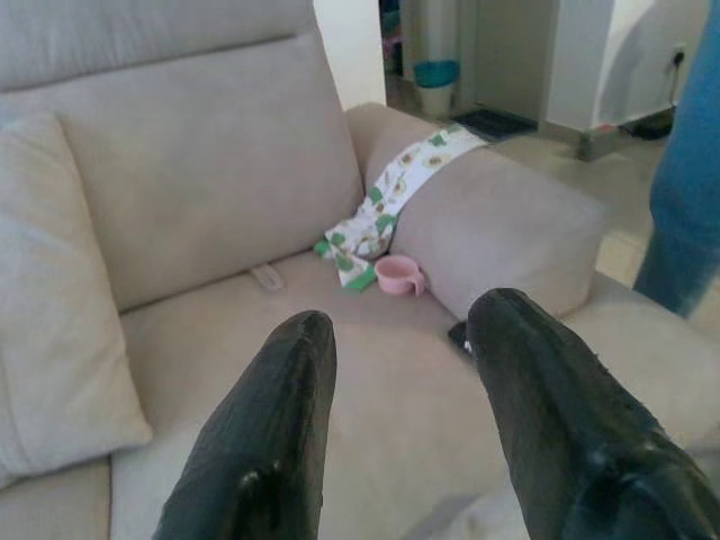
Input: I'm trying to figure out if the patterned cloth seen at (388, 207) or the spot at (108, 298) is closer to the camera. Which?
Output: the spot at (108, 298)
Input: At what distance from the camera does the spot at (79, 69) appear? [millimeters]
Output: approximately 750 millimeters
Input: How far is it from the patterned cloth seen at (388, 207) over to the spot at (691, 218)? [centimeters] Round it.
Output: approximately 61 centimeters
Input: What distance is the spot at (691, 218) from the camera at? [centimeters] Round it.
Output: approximately 91 centimeters
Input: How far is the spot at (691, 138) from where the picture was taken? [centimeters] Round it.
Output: approximately 82 centimeters
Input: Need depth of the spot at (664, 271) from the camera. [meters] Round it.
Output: approximately 1.02 meters
